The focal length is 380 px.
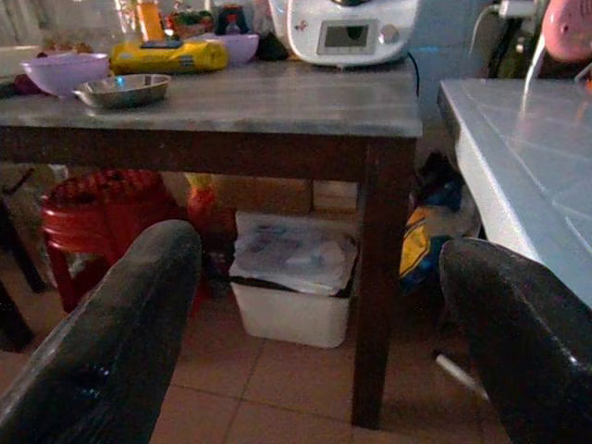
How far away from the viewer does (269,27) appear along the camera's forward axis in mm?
1044

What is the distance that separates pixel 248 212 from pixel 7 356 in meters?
0.809

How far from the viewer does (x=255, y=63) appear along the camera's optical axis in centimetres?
96.3

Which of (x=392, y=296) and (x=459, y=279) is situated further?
(x=392, y=296)

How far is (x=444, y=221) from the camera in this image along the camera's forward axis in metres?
0.833

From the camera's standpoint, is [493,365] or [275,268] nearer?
[493,365]

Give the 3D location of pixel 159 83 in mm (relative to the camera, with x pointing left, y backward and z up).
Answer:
(231, -607, 225)

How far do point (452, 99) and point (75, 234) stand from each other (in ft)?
2.795

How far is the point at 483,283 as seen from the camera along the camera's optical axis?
0.271 feet

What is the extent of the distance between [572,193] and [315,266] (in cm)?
70.3

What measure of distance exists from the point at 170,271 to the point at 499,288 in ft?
0.223

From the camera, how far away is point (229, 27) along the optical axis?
1.050 meters

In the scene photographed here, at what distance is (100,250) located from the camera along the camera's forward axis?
2.909ft

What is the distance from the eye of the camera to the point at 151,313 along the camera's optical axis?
0.222ft

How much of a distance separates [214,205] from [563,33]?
966 millimetres

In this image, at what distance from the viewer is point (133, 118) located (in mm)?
540

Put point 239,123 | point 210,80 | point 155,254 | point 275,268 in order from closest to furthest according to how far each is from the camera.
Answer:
point 155,254
point 239,123
point 210,80
point 275,268

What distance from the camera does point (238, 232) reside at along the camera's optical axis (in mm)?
1171

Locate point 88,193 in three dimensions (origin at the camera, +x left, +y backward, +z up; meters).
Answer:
(0.531, -0.927, 0.069)

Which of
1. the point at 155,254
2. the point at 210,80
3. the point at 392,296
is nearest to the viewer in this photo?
the point at 155,254

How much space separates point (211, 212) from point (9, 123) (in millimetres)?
659

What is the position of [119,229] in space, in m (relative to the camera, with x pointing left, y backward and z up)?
(0.430, -0.883, -0.020)

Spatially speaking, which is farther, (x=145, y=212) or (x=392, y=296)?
(x=145, y=212)
